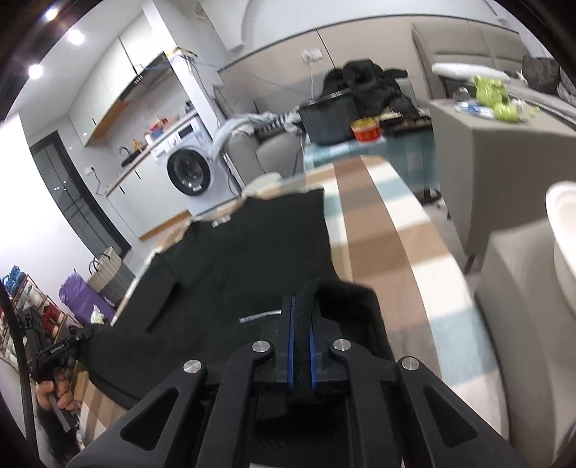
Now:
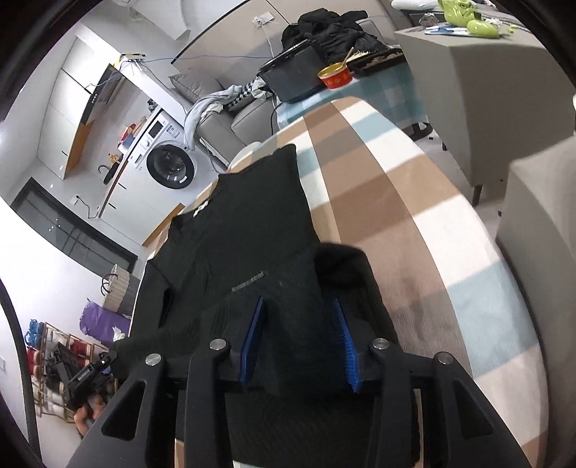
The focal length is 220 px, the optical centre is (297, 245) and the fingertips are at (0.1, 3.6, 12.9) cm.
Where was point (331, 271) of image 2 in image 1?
[343, 303]
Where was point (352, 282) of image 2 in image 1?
[360, 315]
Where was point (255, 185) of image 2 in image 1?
[281, 214]
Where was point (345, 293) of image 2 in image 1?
[351, 322]
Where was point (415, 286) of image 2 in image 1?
[405, 316]
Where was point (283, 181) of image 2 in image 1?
[308, 217]
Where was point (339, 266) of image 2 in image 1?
[350, 301]
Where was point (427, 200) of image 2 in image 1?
[424, 255]
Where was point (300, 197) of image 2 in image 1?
[323, 234]
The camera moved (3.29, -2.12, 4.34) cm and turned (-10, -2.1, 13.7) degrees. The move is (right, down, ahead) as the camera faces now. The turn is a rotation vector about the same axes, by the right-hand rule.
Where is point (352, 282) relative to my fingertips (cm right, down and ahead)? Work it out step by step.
Match in image 1: (360, 315)
Lens distortion: small
Corrected for the turn = (360, 315) rotated by (10, 2.1, -13.7) degrees = (377, 258)
Disparity in x = 377 - 352 = 25 px
Pixels from centre = 377 - 297 = 80 px
Depth = (focal length * move right - pixels from centre * move ahead) / disparity = (220 * 3.29 - 80 * 4.34) / 25 = (723.8 - 347.2) / 25 = 376.6 / 25 = 15.1 cm
Right of the camera ~ 4.0 cm
Down from the camera ~ 2.6 cm
From the fingertips = (right, down, depth) - fingertips = (4.0, 2.6, 15.1) - (0.1, 3.6, 12.9) = (3.9, -1.0, 2.2) cm
Would closing now pinch that exact spot? no
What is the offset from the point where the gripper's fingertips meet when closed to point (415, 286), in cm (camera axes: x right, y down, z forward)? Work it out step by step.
Match in image 1: (405, 316)
Lens distortion: large, but it mostly cancels out here
Corrected for the turn = (405, 316) rotated by (10, 2.1, -13.7) degrees = (421, 249)
Disparity in y = 249 - 286 = -37 px
Pixels from centre = 249 - 245 = 4 px
Depth = (focal length * move down - pixels from centre * move ahead) / disparity = (220 * (-2.12) - 4 * 4.34) / (-37) = (-466.4 - 17.36) / (-37) = -483.76 / (-37) = 13.1 cm
Right of the camera ~ 8.0 cm
Down from the camera ~ 2.7 cm
From the fingertips = (right, down, depth) - fingertips = (8.0, 2.7, 13.1) - (0.1, 3.6, 12.9) = (7.9, -0.9, 0.2) cm
Would closing now pinch that exact spot? no
